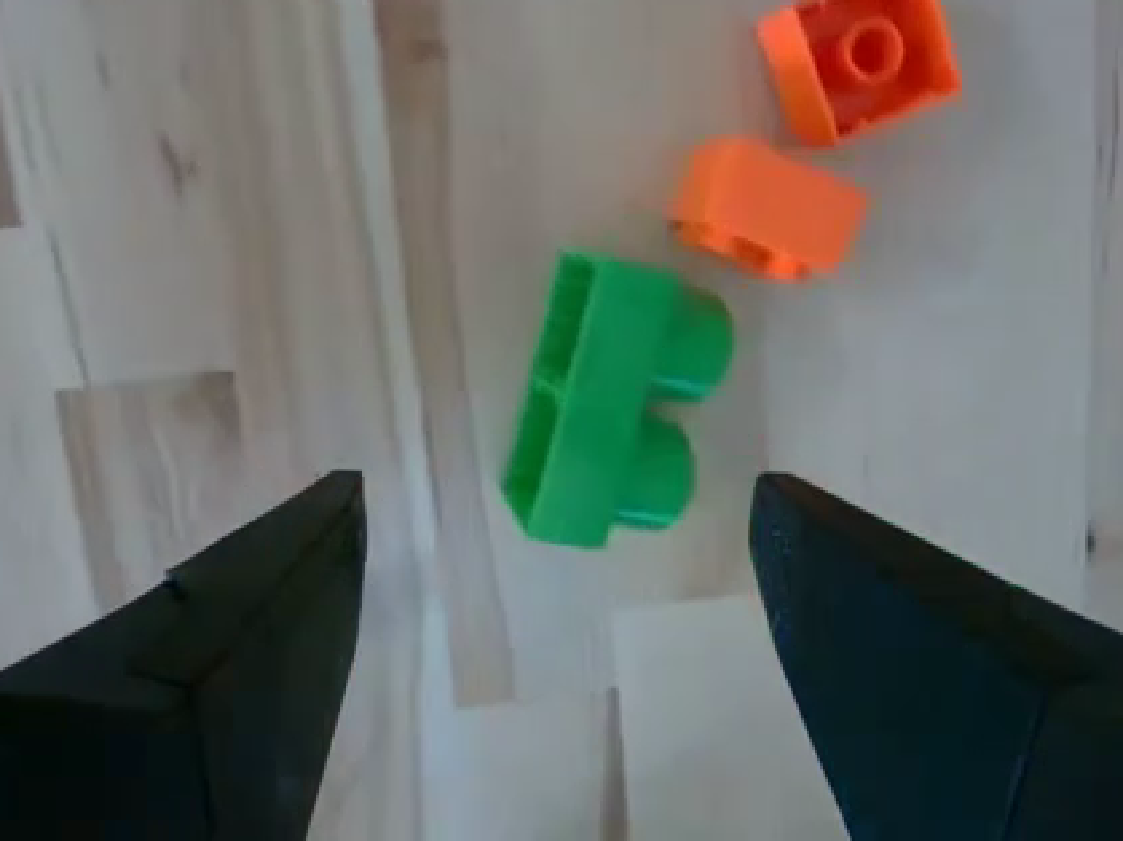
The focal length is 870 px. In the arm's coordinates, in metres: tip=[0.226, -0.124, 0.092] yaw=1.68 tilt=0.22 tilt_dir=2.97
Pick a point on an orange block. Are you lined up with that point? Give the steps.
Orange block: pixel (856, 41)
Going straight down, the gripper lands at: (512, 384)
Error right in the image ≈ 0.075 m
Error up in the image ≈ 0.079 m
Image right, in the arm's axes = (cos(yaw), sin(yaw)) = (cos(1.68), sin(1.68)) = (-0.109, 0.994)
Image up, in the arm's axes = (-sin(yaw), cos(yaw)) = (-0.994, -0.109)
Move = error right * image right + error up * image up = 0.075 * (-0.109, 0.994) + 0.079 * (-0.994, -0.109) = (-0.087, 0.066) m
Goal = tip + move = (0.226, -0.124) + (-0.087, 0.066) = (0.139, -0.058) m
Distance to move = sqrt((-0.087)^2 + 0.066^2) = 0.109 m
Lined up (within 0.02 m)? 0.109 >= 0.02, so no
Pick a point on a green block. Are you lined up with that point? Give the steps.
Green block: pixel (636, 344)
Going straight down, the gripper lands at: (512, 384)
Error right in the image ≈ 0.024 m
Error up in the image ≈ 0.014 m
Image right, in the arm's axes = (cos(yaw), sin(yaw)) = (cos(1.68), sin(1.68)) = (-0.109, 0.994)
Image up, in the arm's axes = (-sin(yaw), cos(yaw)) = (-0.994, -0.109)
Move = error right * image right + error up * image up = 0.024 * (-0.109, 0.994) + 0.014 * (-0.994, -0.109) = (-0.017, 0.022) m
Goal = tip + move = (0.226, -0.124) + (-0.017, 0.022) = (0.209, -0.102) m
Distance to move = sqrt((-0.017)^2 + 0.022^2) = 0.028 m
Lined up (within 0.02 m)? 0.028 >= 0.02, so no
